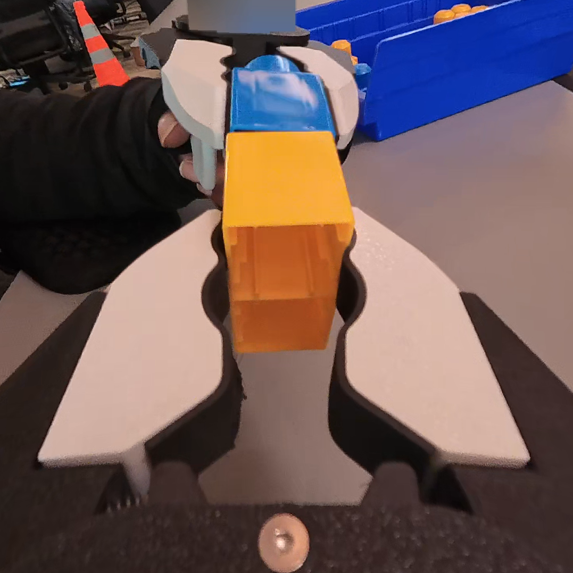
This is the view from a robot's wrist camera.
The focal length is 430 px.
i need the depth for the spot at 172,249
about 10.6 cm
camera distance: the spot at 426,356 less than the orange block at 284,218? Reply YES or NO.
YES
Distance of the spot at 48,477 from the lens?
about 6.3 cm
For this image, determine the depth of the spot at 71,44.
about 296.8 cm
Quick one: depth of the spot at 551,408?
about 7.2 cm
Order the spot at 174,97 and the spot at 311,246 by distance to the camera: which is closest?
the spot at 311,246
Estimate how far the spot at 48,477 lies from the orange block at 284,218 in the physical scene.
about 6.6 cm
